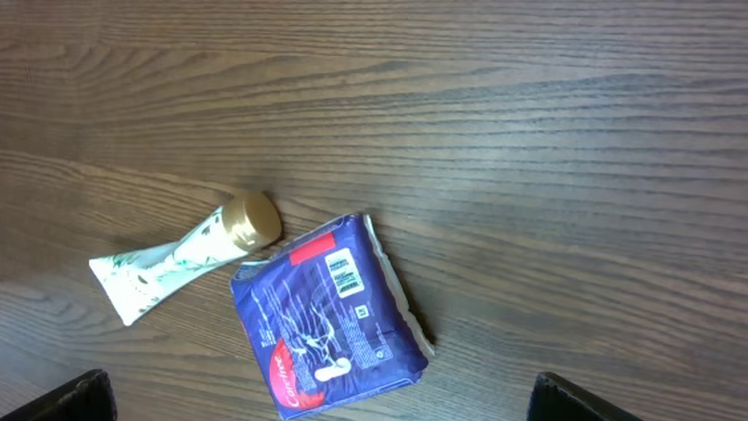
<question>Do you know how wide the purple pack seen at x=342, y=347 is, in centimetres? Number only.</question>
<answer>12.4</answer>
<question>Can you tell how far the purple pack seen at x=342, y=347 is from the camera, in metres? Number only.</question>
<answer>0.314</answer>
